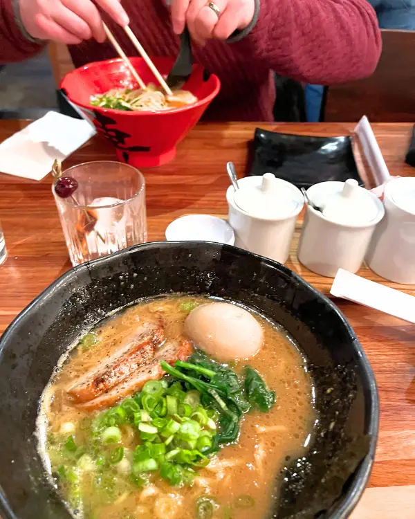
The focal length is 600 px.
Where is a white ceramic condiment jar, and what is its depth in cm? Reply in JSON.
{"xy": [338, 227], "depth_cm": 52.2}
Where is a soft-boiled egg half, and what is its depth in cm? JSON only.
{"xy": [224, 331], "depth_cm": 47.3}
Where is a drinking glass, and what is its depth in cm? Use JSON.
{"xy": [103, 209], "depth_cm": 51.5}
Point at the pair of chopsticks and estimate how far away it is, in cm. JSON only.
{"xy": [141, 54], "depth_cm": 66.4}
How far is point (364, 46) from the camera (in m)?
0.774
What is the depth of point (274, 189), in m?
0.542
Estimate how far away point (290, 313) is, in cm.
48.1
